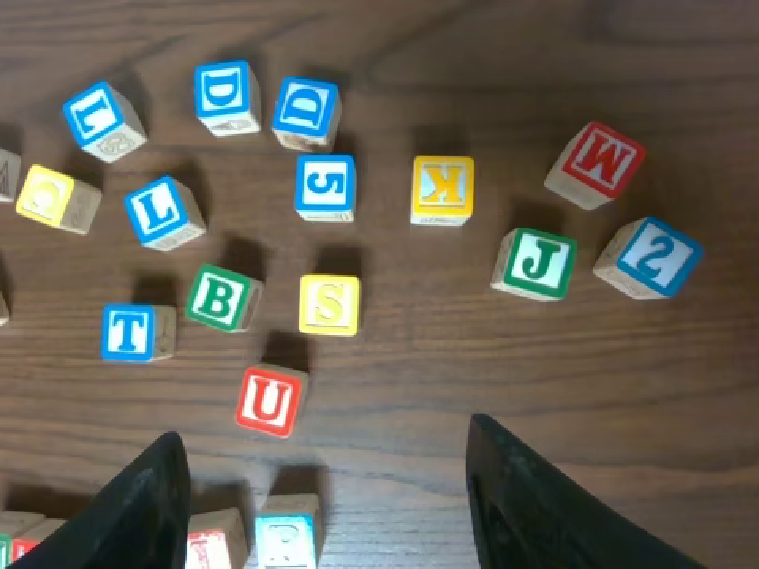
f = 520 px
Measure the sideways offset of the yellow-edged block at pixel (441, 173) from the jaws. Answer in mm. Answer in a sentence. The side offset from the fingertips to the yellow-edged block at pixel (441, 173) works out to 64 millimeters right.
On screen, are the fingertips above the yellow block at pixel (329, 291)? No.
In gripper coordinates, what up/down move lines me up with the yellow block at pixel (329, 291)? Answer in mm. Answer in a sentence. For the arm to point straight at the yellow block at pixel (329, 291), its up/down shift in the tool frame is 43 millimeters down.
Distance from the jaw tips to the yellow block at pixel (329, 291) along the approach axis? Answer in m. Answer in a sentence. Measured along the approach axis, the fingertips are short of the yellow block at pixel (329, 291) by 0.167 meters.
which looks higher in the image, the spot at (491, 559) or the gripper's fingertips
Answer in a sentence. In the image, the gripper's fingertips appear higher than the spot at (491, 559).
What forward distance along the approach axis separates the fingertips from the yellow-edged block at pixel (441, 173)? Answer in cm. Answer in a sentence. The approach-axis offset between the TCP and the yellow-edged block at pixel (441, 173) is 18.8 centimeters.
